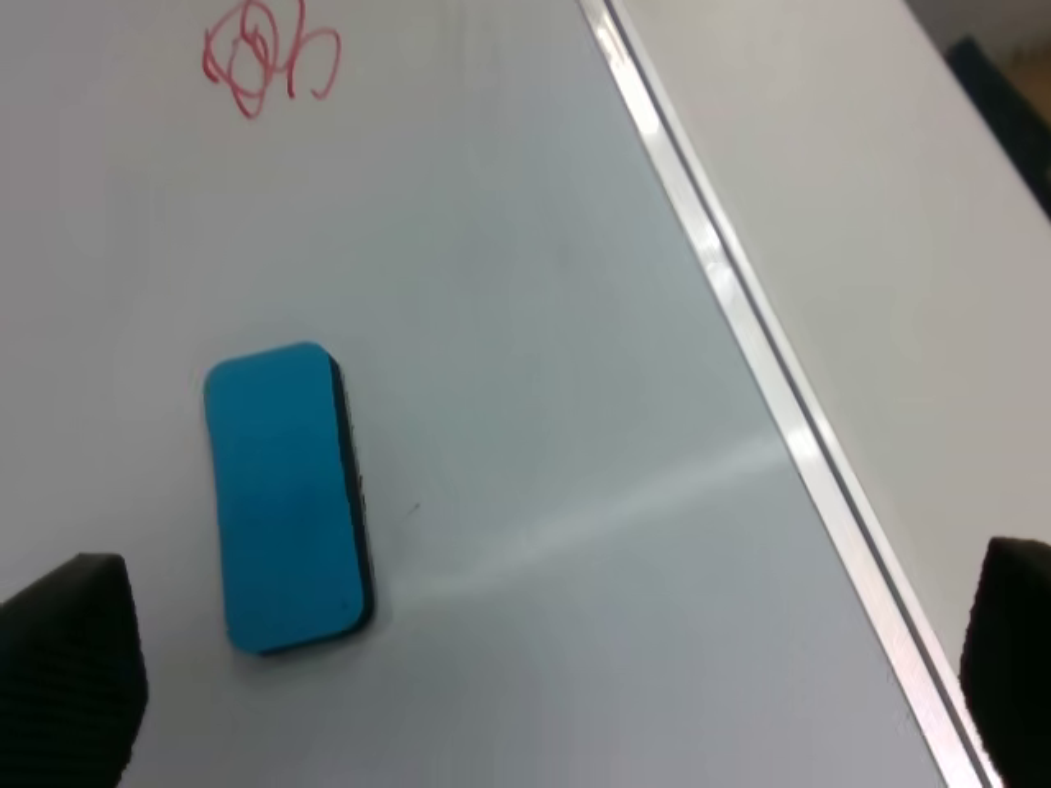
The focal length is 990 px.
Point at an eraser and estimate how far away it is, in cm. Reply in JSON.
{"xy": [288, 494], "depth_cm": 39.0}
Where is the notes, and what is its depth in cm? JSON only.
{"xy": [271, 54], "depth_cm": 50.7}
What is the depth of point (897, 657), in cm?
34.3
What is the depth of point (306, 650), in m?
0.38
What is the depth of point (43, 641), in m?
0.10
